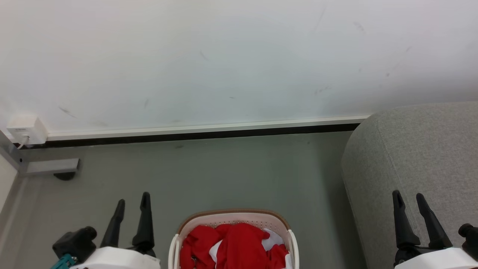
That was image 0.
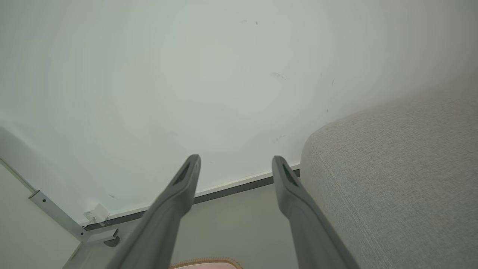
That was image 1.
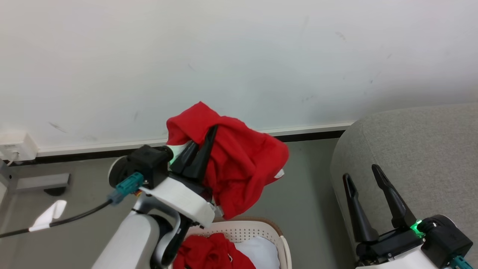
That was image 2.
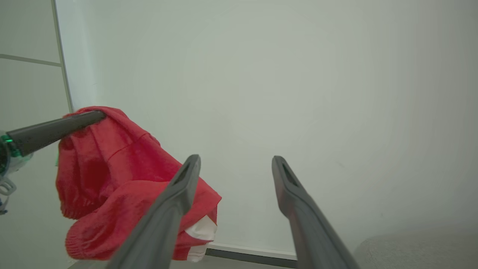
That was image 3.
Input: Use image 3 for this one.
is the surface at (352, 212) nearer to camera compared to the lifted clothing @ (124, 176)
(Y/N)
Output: N
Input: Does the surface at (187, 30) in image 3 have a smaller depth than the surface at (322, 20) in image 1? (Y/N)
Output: N
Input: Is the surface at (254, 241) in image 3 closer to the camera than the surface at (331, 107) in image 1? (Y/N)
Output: N
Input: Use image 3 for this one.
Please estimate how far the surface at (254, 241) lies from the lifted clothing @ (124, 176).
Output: 72.2 cm
